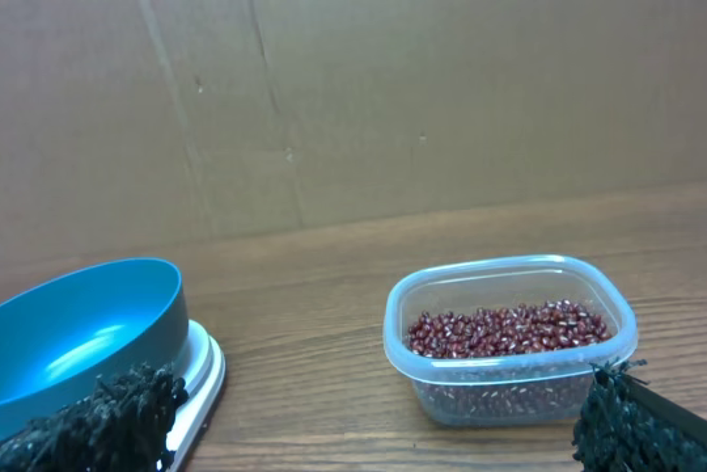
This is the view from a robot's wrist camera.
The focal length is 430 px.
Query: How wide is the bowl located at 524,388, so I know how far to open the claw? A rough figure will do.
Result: 15 centimeters
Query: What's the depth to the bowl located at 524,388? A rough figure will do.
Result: 26 centimeters
